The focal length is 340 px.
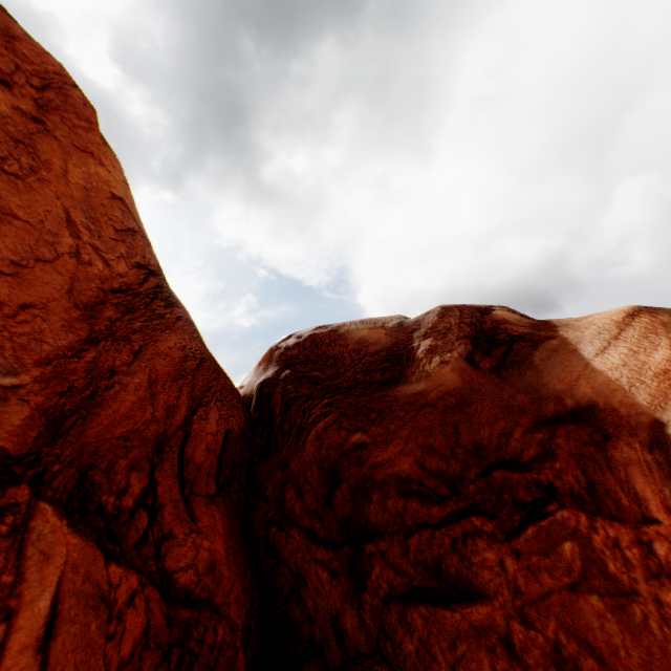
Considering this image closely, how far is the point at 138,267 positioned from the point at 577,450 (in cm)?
1160

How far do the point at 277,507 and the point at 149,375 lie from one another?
17.1 feet

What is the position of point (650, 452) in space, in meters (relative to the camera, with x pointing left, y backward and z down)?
(-6.00, -6.39, 2.23)

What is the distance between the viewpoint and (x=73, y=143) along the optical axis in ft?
27.7

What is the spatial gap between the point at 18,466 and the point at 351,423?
23.7 ft

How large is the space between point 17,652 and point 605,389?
10.6m

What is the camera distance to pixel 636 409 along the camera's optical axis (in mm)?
6957

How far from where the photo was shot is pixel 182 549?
6801 millimetres

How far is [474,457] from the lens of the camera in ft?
24.9

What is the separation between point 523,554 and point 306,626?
597 centimetres

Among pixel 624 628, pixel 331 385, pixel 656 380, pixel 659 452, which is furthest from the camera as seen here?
pixel 331 385

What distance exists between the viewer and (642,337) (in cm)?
767

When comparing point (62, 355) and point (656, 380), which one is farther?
point (656, 380)

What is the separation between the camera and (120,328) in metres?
8.03

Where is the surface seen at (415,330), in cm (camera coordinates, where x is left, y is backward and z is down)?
(-283, -1183, -17)

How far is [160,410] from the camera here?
26.2 ft

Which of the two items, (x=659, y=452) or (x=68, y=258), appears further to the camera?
(x=68, y=258)

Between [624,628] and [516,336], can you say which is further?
[516,336]

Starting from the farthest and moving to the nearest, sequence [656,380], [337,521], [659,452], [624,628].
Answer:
[337,521] → [656,380] → [659,452] → [624,628]

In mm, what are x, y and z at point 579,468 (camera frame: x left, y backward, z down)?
(-4967, -6836, 2702)

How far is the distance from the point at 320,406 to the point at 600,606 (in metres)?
7.59

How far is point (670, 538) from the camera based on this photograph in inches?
219

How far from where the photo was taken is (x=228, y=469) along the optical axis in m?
10.4
